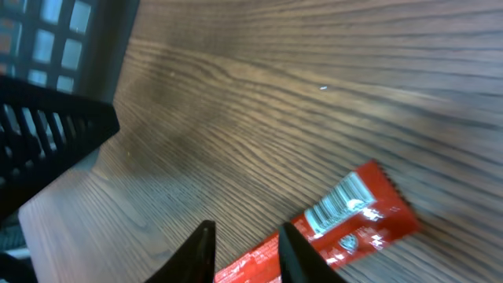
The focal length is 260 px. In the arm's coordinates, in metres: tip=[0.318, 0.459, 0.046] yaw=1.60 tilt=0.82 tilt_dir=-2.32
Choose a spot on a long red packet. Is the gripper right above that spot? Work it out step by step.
Long red packet: at (360, 218)
Where the gripper would land: (302, 216)
Gap right in the picture ≈ 0.028 m
Gap up in the picture ≈ 0.002 m
Picture right, in the arm's axes = (cos(yaw), sin(yaw)) = (cos(1.60), sin(1.60)) = (-0.029, 1.000)
Picture up, in the arm's axes = (-sin(yaw), cos(yaw)) = (-1.000, -0.029)
Move = gap right × picture right + gap up × picture up = 0.028 × (-0.029, 1.000) + 0.002 × (-1.000, -0.029) = (-0.003, 0.028) m
Target = tip + move = (0.318, 0.459) + (-0.003, 0.028) = (0.315, 0.487) m
Length of the move = √((-0.003)² + 0.028²) = 0.028 m
Lined up (within 0.02 m)? 0.028 ≥ 0.02, so no
